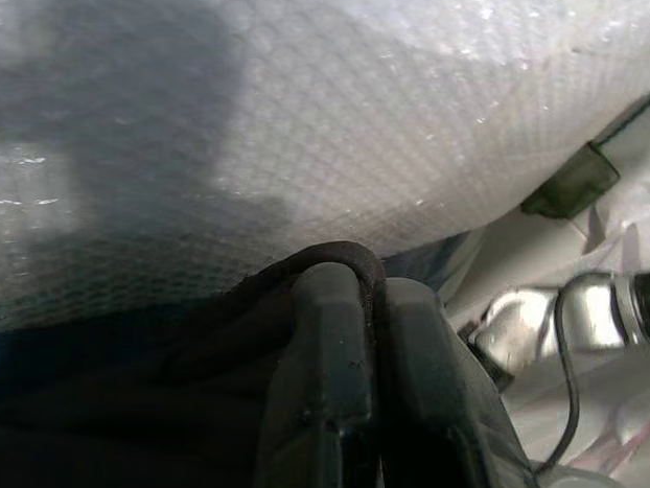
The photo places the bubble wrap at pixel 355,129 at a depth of 17.5 cm.
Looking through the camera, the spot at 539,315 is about 37.0 cm away.
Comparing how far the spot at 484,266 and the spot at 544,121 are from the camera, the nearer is the spot at 544,121.
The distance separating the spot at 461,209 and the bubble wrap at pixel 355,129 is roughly 16.5 cm.
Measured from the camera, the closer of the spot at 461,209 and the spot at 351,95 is the spot at 351,95.
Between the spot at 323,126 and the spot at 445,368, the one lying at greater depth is the spot at 323,126.
